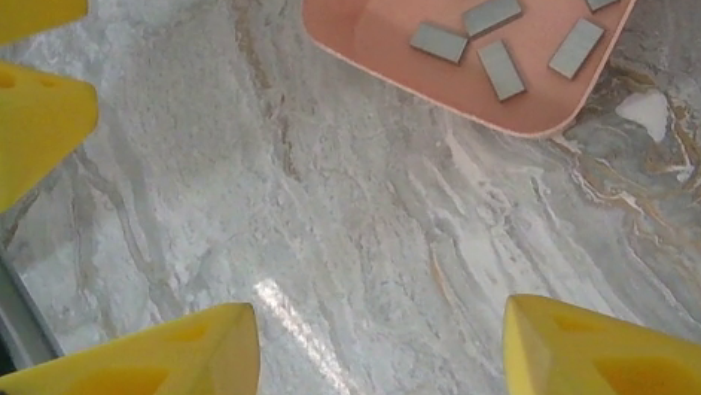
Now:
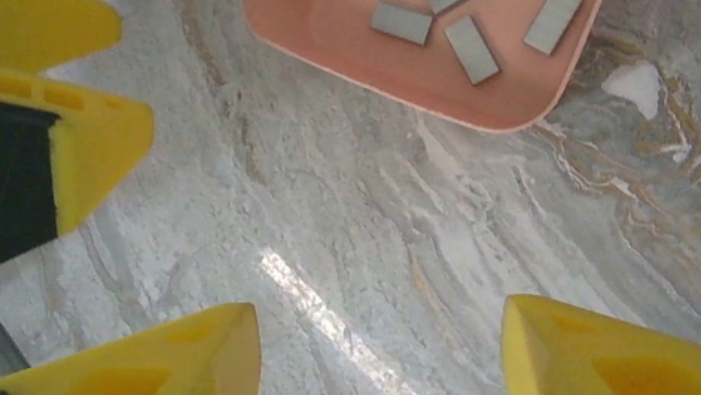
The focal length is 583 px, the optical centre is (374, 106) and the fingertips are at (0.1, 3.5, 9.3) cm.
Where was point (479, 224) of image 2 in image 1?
[497, 228]
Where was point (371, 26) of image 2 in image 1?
[411, 44]
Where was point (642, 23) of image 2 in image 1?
[655, 57]
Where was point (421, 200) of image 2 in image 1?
[445, 202]
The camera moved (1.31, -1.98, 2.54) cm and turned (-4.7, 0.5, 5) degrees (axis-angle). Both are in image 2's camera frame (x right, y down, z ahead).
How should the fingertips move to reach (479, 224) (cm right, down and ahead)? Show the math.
Match in image 1: (497, 228)
Lens distortion: small
Corrected for the turn = (497, 228) rotated by (4.7, -0.5, -5) degrees = (498, 168)
Parallax in y = 168 - 224 = -56 px
Pixels from centre = 168 - 106 = 62 px
Depth = (focal length * move down - pixels from centre * move ahead) / parallax = (583 * (-1.98) - 62 * 2.54) / (-56) = (-1154.34 - 157.48) / (-56) = -1311.82 / (-56) = 23.4 cm
Right of the camera = (x - centre x) * depth / focal length = (479 - 374) * 23.4 / 583 = 4.2 cm
Down from the camera = (y - centre y) * depth / focal length = (224 - 106) * 23.4 / 583 = 4.7 cm
Offset = (right, down, depth) - fingertips = (4.2, 4.7, 23.4) - (0.1, 3.5, 9.3) = (4.1, 1.2, 14.1) cm
Between the fingers? no
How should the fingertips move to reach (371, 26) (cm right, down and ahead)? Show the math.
Match in image 1: (411, 44)
Lens distortion: small
Corrected for the turn = (411, 44) rotated by (4.7, -0.5, -5) degrees = (399, -8)
Parallax in y = -8 - 26 = -34 px
Pixels from centre = -8 - 106 = -114 px
Depth = (focal length * move down - pixels from centre * move ahead) / parallax = (583 * (-1.98) - (-114) * 2.54) / (-34) = (-1154.34 - (-289.56)) / (-34) = -864.78 / (-34) = 25.4 cm
Right of the camera = (x - centre x) * depth / focal length = (371 - 374) * 25.4 / 583 = -0.1 cm
Down from the camera = (y - centre y) * depth / focal length = (26 - 106) * 25.4 / 583 = -3.5 cm
Offset = (right, down, depth) - fingertips = (-0.1, -3.5, 25.4) - (0.1, 3.5, 9.3) = (-0.2, -7.0, 16.1) cm
Between the fingers? no
